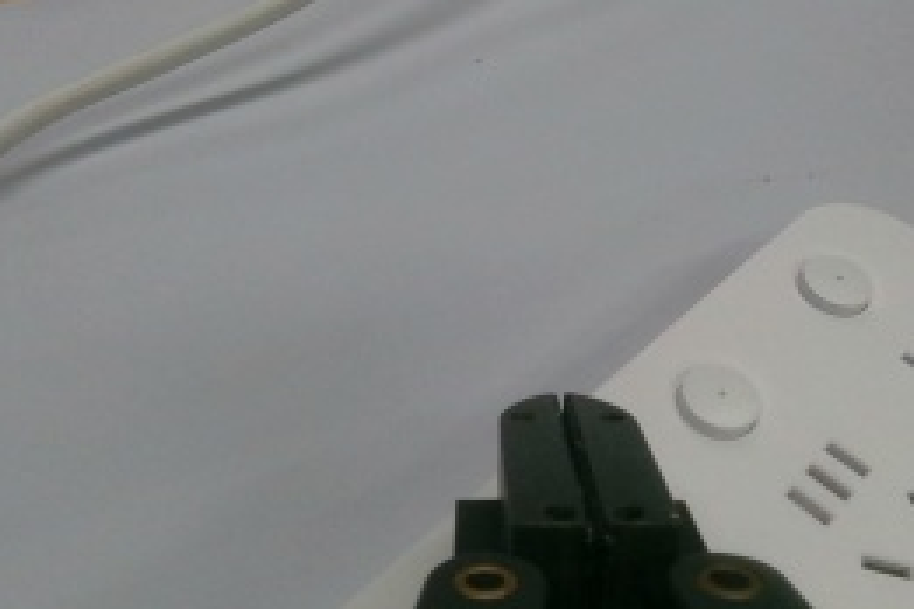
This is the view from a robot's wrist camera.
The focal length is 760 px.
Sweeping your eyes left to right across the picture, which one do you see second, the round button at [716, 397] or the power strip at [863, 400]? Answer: the power strip
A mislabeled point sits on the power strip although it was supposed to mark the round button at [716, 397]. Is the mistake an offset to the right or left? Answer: right
